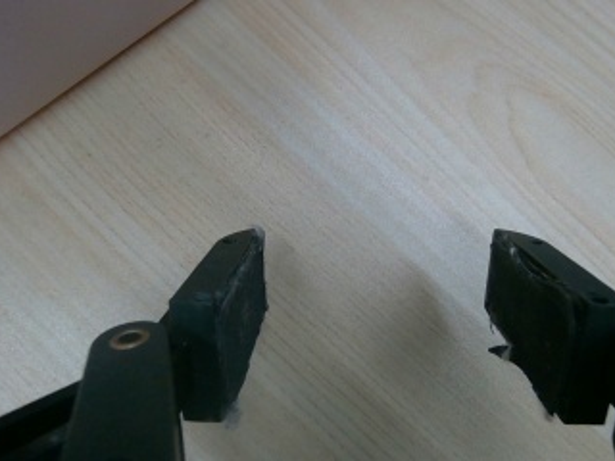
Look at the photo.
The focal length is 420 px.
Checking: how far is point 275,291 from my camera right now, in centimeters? 11.4
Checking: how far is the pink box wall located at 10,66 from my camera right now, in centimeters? 10.2
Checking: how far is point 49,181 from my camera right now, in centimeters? 11.6
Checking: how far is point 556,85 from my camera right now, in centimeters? 13.8
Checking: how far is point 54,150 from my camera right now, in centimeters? 11.8
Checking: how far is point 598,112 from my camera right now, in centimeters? 13.7
